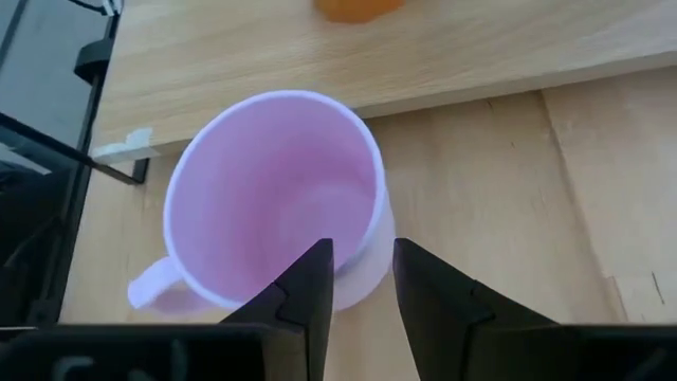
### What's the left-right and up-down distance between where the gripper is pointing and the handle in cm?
8.4 centimeters left, 3.1 centimeters down

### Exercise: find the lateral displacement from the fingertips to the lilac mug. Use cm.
4.3 centimeters left

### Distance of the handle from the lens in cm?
13.8 centimeters

